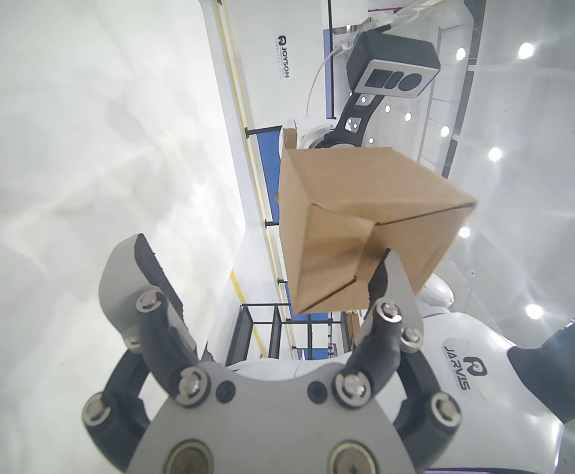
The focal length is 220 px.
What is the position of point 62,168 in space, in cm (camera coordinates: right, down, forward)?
(-18.6, -6.3, 17.6)

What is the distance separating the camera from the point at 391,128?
5.470m

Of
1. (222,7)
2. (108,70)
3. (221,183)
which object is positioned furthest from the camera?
(222,7)

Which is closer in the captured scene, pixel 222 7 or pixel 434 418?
pixel 434 418

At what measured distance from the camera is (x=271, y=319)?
2914mm

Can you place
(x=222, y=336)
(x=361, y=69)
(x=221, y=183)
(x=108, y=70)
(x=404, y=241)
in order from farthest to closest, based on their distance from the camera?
(x=222, y=336)
(x=221, y=183)
(x=108, y=70)
(x=361, y=69)
(x=404, y=241)

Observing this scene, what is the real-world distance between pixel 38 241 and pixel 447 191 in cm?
27.7

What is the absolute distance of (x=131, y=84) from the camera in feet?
0.834

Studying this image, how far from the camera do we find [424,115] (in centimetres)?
431.7

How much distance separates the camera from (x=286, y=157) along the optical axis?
0.151 metres

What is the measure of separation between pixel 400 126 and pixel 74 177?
6497 millimetres

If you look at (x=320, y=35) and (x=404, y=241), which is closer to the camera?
(x=404, y=241)

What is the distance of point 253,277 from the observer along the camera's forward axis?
2.828 metres

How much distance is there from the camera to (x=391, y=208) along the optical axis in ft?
0.315

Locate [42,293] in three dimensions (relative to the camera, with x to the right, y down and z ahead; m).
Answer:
(-0.184, 0.042, 0.157)

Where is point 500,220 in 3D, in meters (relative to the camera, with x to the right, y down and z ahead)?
(3.509, -0.319, 3.128)

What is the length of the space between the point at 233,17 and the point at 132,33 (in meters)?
2.873

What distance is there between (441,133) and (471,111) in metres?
0.677

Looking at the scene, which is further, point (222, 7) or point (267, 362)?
point (222, 7)

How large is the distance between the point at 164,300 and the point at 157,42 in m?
0.412

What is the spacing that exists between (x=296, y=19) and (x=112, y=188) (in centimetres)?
293.6

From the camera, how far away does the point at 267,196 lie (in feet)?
11.119

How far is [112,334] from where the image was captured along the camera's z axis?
0.726 feet
